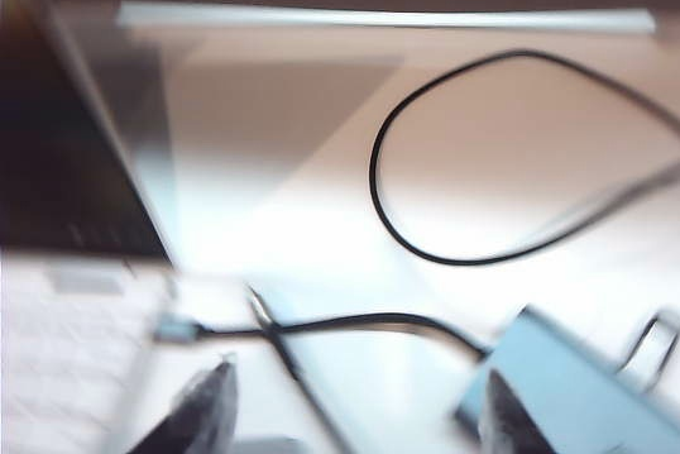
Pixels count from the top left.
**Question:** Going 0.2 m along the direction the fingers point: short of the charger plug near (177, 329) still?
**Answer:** no

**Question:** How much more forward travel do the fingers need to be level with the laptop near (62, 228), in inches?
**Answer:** 6.3 in

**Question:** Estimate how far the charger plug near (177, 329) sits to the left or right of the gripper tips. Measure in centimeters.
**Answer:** 10.3 cm left

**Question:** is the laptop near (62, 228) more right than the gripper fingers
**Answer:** no

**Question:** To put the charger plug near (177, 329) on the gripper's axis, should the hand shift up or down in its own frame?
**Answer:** down

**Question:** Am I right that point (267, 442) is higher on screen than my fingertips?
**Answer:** no

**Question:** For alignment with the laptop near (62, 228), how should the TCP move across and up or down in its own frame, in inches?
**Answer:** 6.7 in left, 4.1 in down

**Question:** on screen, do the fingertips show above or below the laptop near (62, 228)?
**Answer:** below

